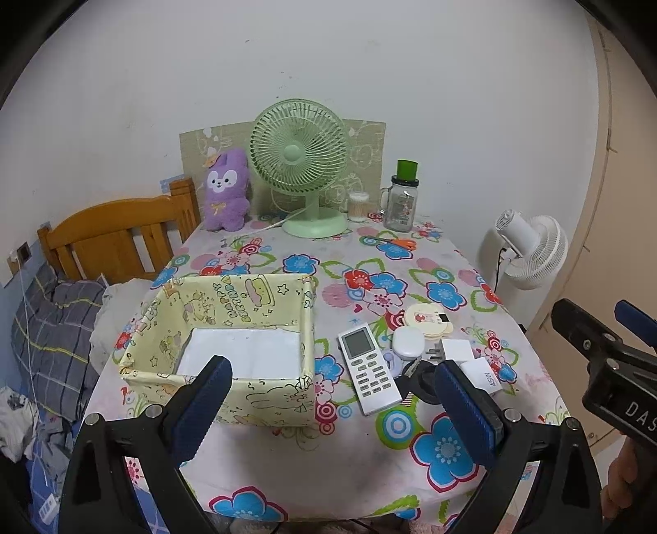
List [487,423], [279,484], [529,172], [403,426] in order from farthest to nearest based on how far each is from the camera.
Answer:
[529,172]
[403,426]
[279,484]
[487,423]

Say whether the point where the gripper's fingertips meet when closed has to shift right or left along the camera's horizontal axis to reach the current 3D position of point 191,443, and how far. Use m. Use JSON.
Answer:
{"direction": "left", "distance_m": 0.047}

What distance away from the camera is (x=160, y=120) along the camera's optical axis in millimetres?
489

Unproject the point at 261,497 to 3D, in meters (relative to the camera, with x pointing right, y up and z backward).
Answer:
(-0.068, -0.204, -0.175)

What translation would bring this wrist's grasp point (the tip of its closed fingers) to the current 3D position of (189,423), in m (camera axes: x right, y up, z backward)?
(-0.047, -0.011, 0.064)

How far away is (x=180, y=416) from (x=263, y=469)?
0.198 m

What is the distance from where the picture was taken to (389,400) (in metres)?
0.245

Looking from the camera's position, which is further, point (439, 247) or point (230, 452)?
point (439, 247)

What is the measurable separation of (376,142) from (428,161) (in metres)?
0.172

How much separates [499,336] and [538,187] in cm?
80.0

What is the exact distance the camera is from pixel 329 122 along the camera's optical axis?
1.323ft

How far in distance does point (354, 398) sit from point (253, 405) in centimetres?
12.7

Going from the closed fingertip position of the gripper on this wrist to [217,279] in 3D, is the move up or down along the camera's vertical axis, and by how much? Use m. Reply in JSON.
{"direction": "up", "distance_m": 0.044}

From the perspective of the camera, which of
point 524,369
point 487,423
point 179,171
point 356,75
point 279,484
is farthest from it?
point 179,171

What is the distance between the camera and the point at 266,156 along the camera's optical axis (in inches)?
17.69

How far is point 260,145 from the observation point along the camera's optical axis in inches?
17.30

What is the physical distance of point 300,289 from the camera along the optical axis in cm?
30.6

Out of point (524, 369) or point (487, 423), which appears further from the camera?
point (524, 369)

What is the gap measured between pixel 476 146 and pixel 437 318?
63.4 centimetres

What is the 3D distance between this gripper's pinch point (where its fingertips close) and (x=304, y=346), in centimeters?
9.0

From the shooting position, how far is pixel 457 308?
0.402 m

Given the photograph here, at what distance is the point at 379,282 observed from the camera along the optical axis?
455 mm

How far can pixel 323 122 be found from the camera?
40.2 cm

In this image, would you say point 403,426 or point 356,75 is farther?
point 356,75

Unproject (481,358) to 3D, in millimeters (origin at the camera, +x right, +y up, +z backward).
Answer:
(201, -95, -285)

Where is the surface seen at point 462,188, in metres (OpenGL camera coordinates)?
(0.436, 0.327, -0.708)

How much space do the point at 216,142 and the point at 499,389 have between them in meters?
0.822
